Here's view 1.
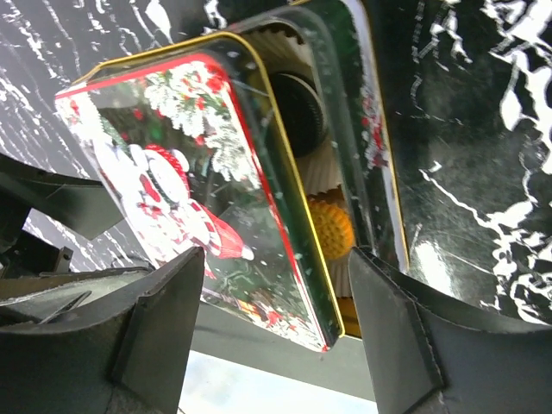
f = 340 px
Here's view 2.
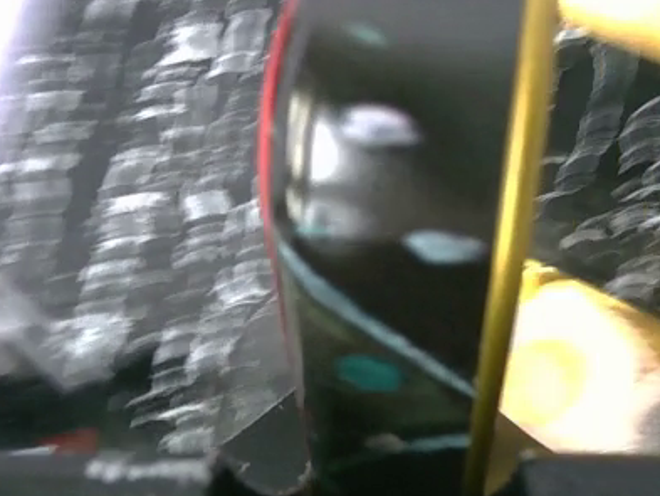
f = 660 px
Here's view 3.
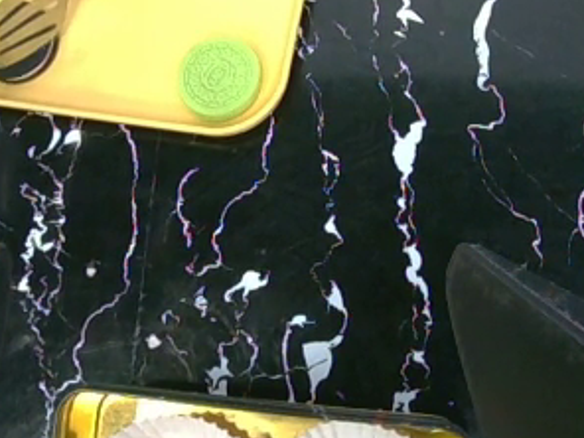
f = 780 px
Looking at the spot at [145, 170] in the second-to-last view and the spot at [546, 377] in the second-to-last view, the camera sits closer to the spot at [546, 377] in the second-to-last view.
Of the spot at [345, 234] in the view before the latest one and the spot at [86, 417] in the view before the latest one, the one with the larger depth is the spot at [86, 417] in the view before the latest one.
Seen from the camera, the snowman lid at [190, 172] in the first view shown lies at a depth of 0.16m.
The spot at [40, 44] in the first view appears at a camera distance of 0.27m.
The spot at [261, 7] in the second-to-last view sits 0.52m from the camera.
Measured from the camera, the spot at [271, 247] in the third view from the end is 0.15m away.
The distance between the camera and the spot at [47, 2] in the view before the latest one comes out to 0.71m.
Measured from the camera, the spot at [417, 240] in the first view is 0.20m away.
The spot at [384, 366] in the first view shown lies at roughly 0.10m from the camera.
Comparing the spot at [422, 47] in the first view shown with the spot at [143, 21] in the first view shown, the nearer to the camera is the spot at [422, 47] in the first view shown.
